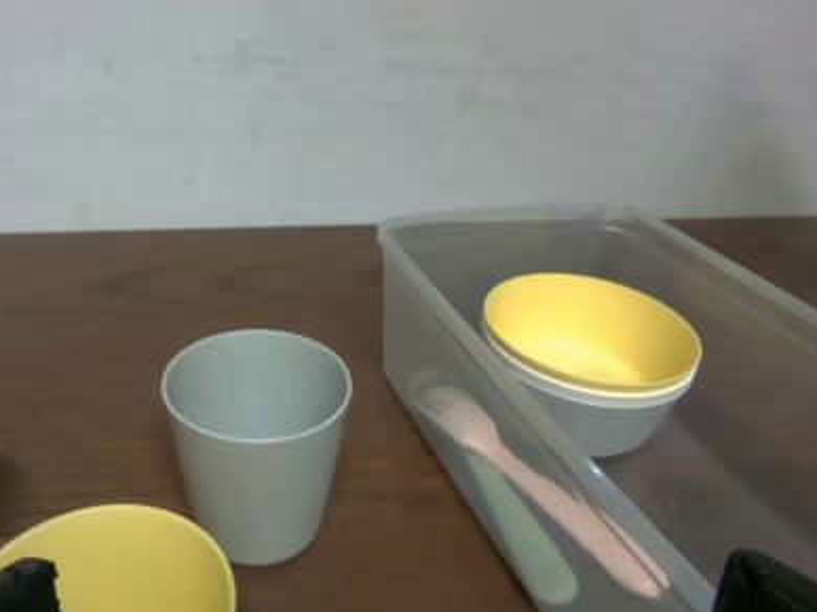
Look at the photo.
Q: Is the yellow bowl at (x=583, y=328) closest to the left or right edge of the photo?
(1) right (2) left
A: 1
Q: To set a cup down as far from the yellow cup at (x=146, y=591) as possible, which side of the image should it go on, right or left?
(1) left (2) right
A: 2
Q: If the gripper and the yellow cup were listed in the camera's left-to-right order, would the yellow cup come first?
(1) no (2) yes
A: 2
